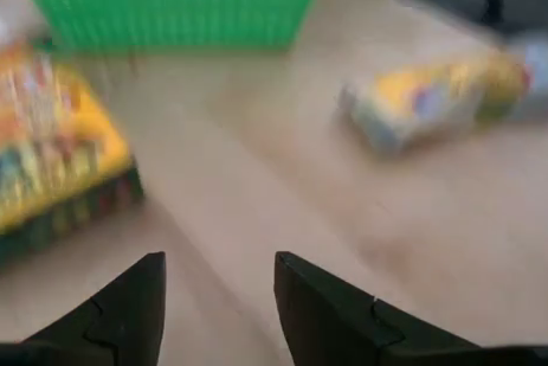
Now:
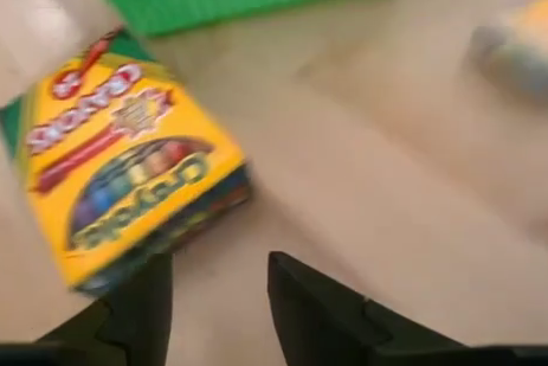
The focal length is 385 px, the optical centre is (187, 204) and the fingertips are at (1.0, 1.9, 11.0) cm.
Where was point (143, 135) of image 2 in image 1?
[45, 132]
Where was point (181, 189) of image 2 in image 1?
[71, 183]
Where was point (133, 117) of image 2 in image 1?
[38, 115]
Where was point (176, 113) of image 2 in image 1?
[81, 116]
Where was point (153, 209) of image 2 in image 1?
[39, 197]
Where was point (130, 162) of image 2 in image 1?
[26, 154]
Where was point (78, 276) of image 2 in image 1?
out of view
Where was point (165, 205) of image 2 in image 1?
[51, 195]
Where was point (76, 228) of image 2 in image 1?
out of view
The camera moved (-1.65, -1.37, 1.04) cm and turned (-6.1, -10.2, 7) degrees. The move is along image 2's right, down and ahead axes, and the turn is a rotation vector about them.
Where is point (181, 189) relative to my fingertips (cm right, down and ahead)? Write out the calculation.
In image 1: (71, 183)
Lens distortion: small
Corrected for the turn = (71, 183) rotated by (6.1, 10.2, -7) degrees = (138, 153)
Shift in x = 138 - 181 = -43 px
Pixels from centre = 138 - 187 = -49 px
Depth = (focal length * move right - pixels from centre * move ahead) / shift = (385 * (-1.65) - (-49) * 1.04) / (-43) = (-635.25 - (-50.96)) / (-43) = -584.29 / (-43) = 13.6 cm
Right of the camera = (x - centre x) * depth / focal length = (181 - 187) * 13.6 / 385 = -0.2 cm
Down from the camera = (y - centre y) * depth / focal length = (189 - 204) * 13.6 / 385 = -0.5 cm
From the fingertips = (right, down, depth) - fingertips = (-0.2, -0.5, 13.6) - (1.0, 1.9, 11.0) = (-1.2, -2.4, 2.6) cm
Between the fingers? no
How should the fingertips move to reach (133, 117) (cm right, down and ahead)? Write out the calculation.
In image 1: (38, 115)
Lens distortion: small
Corrected for the turn = (38, 115) rotated by (6.1, 10.2, -7) degrees = (98, 91)
Shift in x = 98 - 133 = -35 px
Pixels from centre = 98 - 187 = -89 px
Depth = (focal length * move right - pixels from centre * move ahead) / shift = (385 * (-1.65) - (-89) * 1.04) / (-35) = (-635.25 - (-92.56)) / (-35) = -542.69 / (-35) = 15.5 cm
Right of the camera = (x - centre x) * depth / focal length = (133 - 187) * 15.5 / 385 = -2.2 cm
Down from the camera = (y - centre y) * depth / focal length = (117 - 204) * 15.5 / 385 = -3.5 cm
From the fingertips = (right, down, depth) - fingertips = (-2.2, -3.5, 15.5) - (1.0, 1.9, 11.0) = (-3.2, -5.4, 4.5) cm
Between the fingers? no
